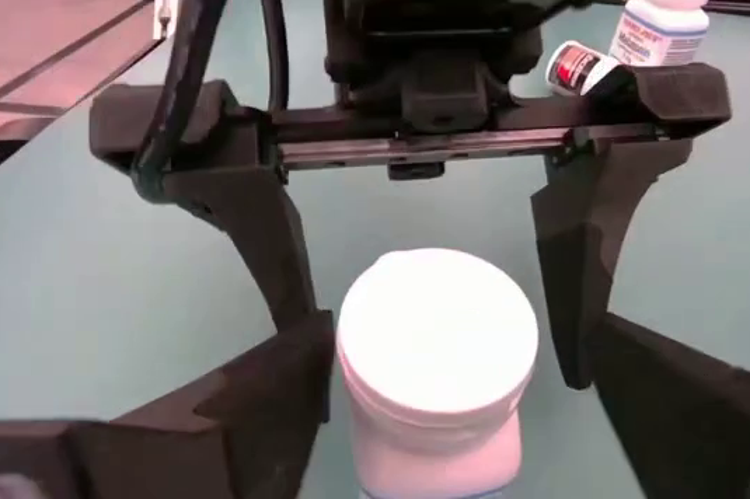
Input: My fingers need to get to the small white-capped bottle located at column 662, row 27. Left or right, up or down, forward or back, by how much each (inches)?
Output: Right by 5.7 in, up by 3.4 in, forward by 8.6 in
